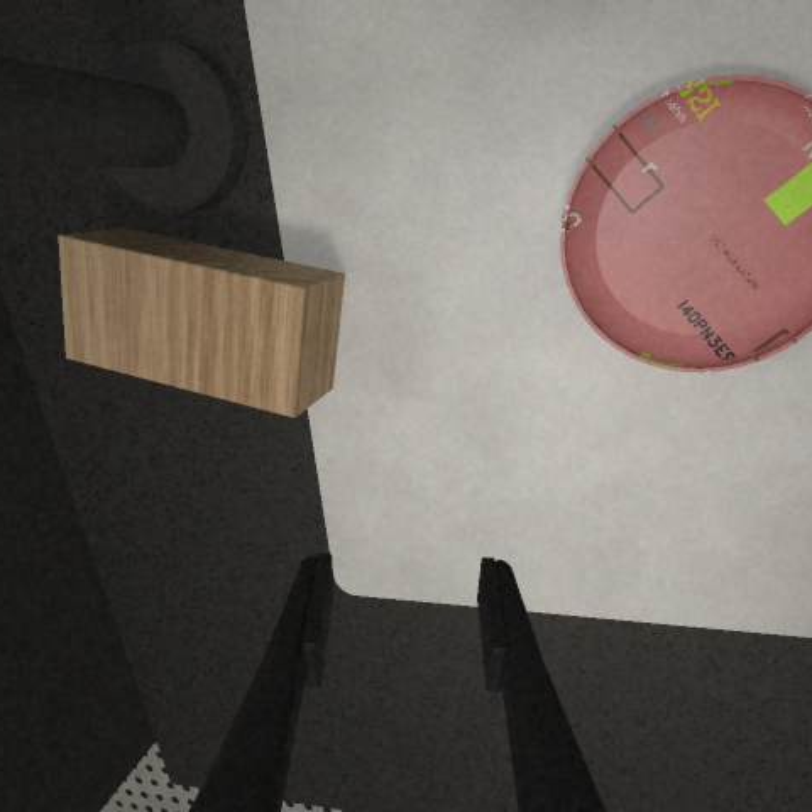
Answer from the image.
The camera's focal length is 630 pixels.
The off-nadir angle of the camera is 25°.
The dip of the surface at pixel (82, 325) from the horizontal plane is 0°.
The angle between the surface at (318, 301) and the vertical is 0°.
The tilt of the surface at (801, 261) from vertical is 89°.
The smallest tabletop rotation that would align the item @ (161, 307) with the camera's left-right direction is 9°.
